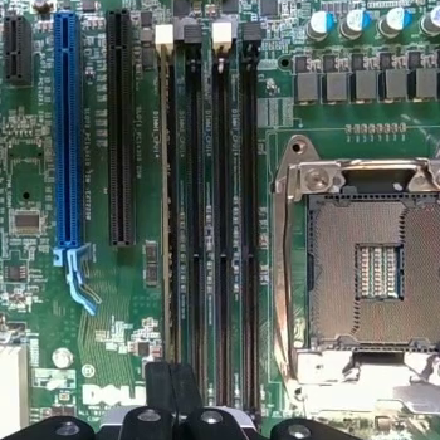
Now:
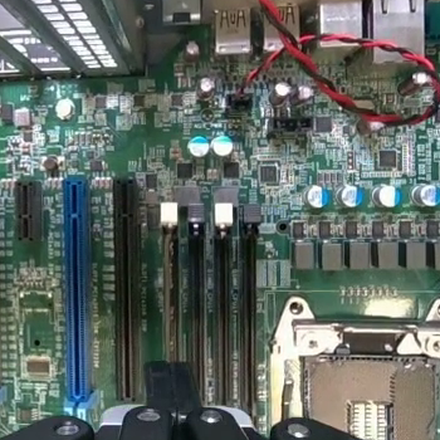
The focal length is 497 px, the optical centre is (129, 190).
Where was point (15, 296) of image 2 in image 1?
[3, 146]
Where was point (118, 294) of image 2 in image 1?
[111, 138]
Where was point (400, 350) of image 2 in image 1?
[410, 187]
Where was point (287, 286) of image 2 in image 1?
[289, 124]
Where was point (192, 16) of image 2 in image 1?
out of view
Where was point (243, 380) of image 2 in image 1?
[244, 227]
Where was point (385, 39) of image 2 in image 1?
out of view
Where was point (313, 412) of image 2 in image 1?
[317, 257]
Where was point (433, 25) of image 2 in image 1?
out of view
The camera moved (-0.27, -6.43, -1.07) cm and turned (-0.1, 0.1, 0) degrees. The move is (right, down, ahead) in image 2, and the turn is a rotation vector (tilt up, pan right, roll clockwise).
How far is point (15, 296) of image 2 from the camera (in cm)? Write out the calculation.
Match in image 1: (3, 146)
Lens distortion: small
Corrected for the turn = (3, 146) rotated by (0.1, -0.1, 0) degrees = (2, 145)
Disparity in y = 145 - 296 = -151 px
Pixels from centre = 145 - 190 = -45 px
Depth = (focal length * move down - pixels from centre * move ahead) / disparity = (497 * (-6.43) - (-45) * (-1.07)) / (-151) = (-3195.71 - 48.15) / (-151) = -3243.86 / (-151) = 21.5 cm
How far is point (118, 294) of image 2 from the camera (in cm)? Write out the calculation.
Match in image 1: (111, 138)
Lens distortion: small
Corrected for the turn = (111, 138) rotated by (0.1, -0.1, 0) degrees = (110, 137)
Disparity in y = 137 - 294 = -157 px
Pixels from centre = 137 - 190 = -53 px
Depth = (focal length * move down - pixels from centre * move ahead) / disparity = (497 * (-6.43) - (-53) * (-1.07)) / (-157) = (-3195.71 - 56.71) / (-157) = -3252.42 / (-157) = 20.7 cm
